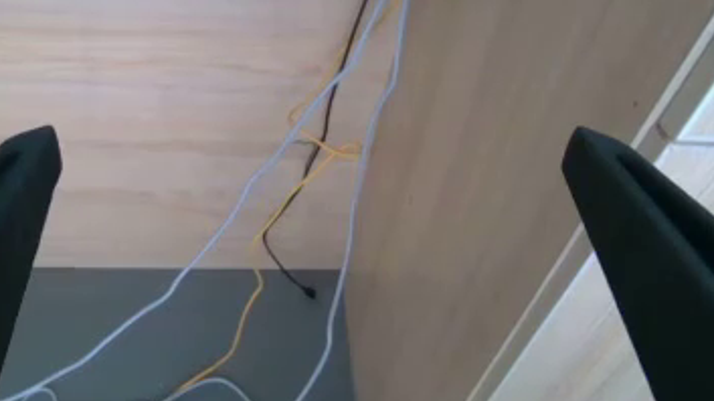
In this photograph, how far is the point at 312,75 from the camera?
885 millimetres

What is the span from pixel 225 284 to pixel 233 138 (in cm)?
31.0

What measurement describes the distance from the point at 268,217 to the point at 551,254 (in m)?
0.66

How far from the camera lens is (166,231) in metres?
1.09

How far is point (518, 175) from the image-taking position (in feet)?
1.77

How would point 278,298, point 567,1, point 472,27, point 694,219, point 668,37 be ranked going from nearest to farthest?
point 694,219
point 668,37
point 567,1
point 472,27
point 278,298

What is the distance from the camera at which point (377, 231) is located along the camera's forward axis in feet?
3.14

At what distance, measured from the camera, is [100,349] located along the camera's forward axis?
3.449 ft

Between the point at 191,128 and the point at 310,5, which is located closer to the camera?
the point at 310,5

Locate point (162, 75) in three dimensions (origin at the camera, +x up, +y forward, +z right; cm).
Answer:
(16.4, 85.8, -26.0)

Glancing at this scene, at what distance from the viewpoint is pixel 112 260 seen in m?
1.13

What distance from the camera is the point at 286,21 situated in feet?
2.68

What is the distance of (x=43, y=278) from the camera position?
1112mm

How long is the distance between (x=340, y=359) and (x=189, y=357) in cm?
24.8

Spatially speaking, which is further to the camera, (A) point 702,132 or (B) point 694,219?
(A) point 702,132

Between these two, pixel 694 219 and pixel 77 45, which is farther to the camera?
pixel 77 45

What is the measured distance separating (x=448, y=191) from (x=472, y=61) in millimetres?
132

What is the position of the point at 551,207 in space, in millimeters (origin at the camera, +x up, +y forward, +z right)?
(-5, 494, 133)

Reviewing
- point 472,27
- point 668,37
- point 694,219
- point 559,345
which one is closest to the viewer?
point 694,219

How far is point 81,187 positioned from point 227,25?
380mm

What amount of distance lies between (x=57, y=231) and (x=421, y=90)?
66.0 centimetres

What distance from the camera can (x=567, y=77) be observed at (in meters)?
0.47

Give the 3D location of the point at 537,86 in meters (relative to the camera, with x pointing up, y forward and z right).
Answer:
(0.084, 0.511, 0.129)
